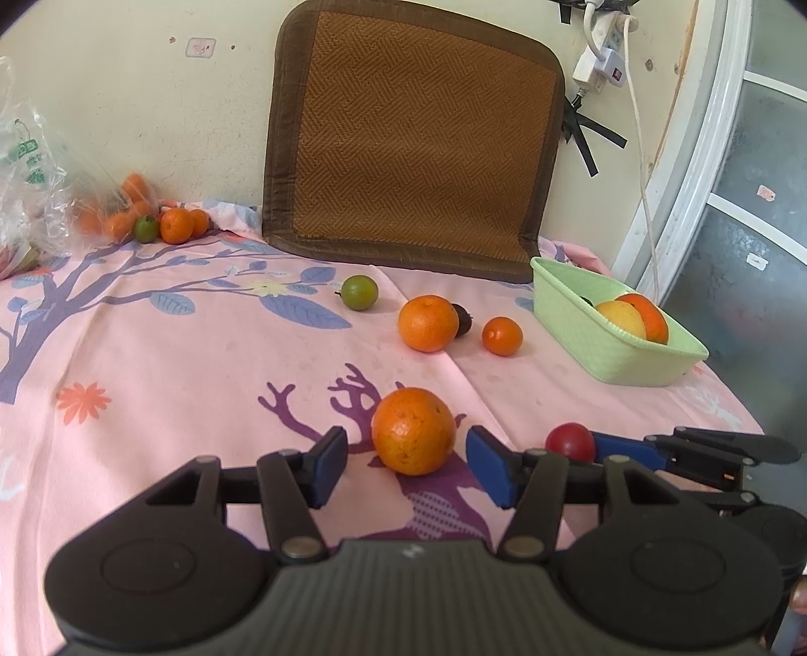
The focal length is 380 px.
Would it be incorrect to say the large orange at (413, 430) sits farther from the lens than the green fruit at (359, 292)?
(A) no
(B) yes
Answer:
(B)
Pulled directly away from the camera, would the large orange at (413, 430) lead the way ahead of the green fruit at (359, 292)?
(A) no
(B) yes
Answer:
(A)
